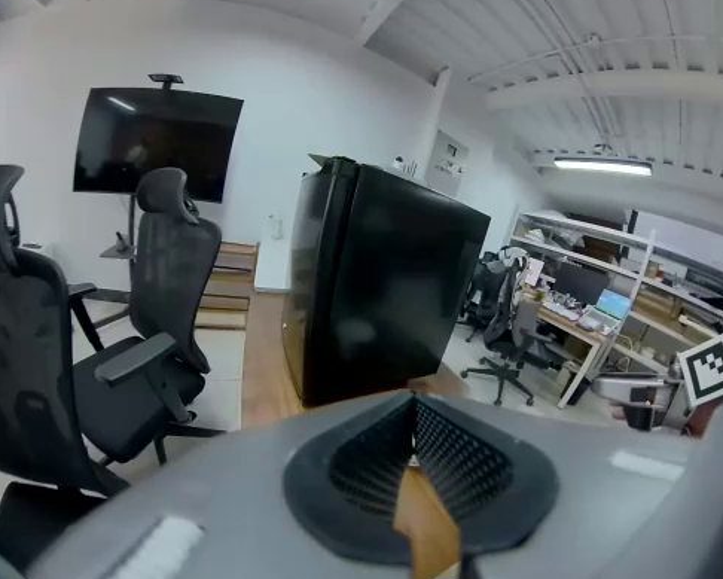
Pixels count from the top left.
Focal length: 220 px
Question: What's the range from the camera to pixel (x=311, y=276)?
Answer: It's 37.7 cm away.

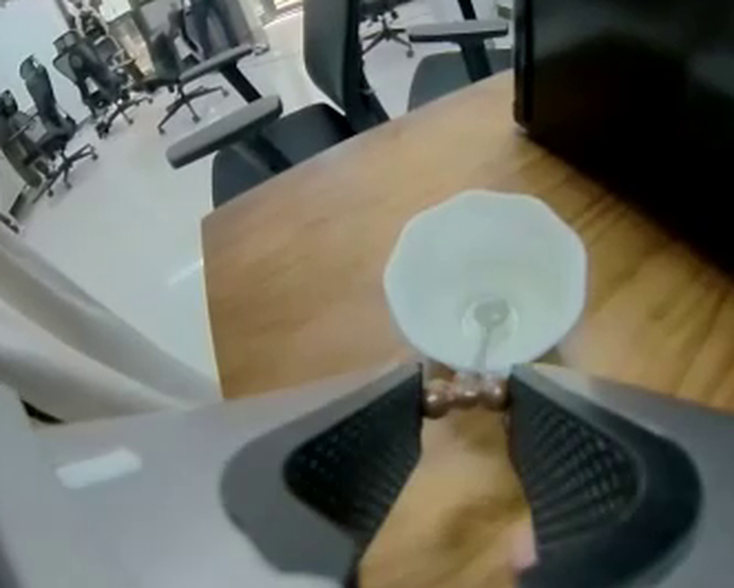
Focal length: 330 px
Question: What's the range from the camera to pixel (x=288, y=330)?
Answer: It's 28.8 cm away.

